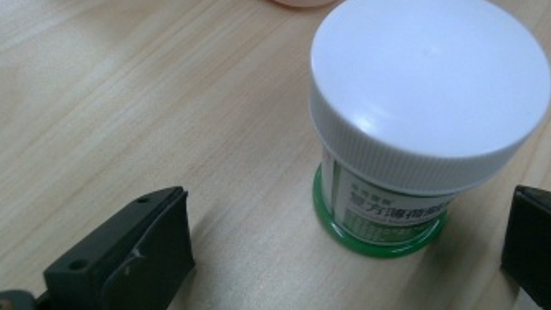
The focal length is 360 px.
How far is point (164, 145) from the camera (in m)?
0.116
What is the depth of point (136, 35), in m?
0.140
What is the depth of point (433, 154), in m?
0.053
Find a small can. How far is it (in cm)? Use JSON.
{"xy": [431, 78], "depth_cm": 5.9}
